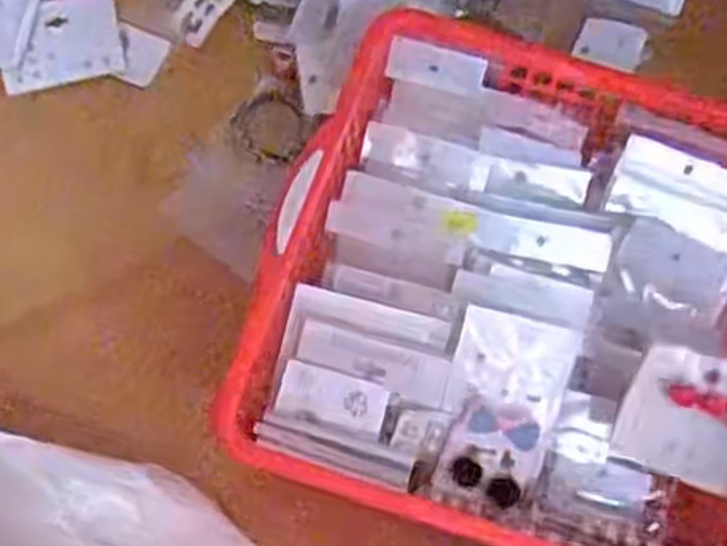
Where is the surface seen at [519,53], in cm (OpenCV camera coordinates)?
(9.5, -13.4, 62.9)

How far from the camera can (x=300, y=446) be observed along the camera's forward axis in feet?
1.779

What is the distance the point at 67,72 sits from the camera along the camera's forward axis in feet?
2.265

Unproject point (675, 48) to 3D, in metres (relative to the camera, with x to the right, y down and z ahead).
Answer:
(0.217, -0.156, 0.720)

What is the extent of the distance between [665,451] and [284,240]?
9.06 inches

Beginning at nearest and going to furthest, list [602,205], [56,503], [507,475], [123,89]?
[56,503] → [507,475] → [602,205] → [123,89]

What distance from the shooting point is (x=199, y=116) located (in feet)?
2.245

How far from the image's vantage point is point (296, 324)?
1.830 ft

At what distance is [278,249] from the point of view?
553mm

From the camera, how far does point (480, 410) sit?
56.1 centimetres

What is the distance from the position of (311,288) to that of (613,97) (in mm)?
224

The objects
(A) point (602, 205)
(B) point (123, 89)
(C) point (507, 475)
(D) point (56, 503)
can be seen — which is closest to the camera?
(D) point (56, 503)

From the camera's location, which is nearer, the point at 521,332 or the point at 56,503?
the point at 56,503

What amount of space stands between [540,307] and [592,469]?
98 mm

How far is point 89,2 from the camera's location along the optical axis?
0.702 metres

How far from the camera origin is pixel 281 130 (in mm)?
680

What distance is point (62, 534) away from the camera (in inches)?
19.25

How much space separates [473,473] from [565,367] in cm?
7.8

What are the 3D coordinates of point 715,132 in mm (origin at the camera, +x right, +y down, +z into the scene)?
(209, -83, 614)

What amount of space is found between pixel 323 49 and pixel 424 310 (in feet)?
0.720

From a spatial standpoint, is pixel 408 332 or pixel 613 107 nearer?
pixel 408 332

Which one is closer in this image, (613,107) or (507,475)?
(507,475)

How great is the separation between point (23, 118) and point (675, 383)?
451 mm
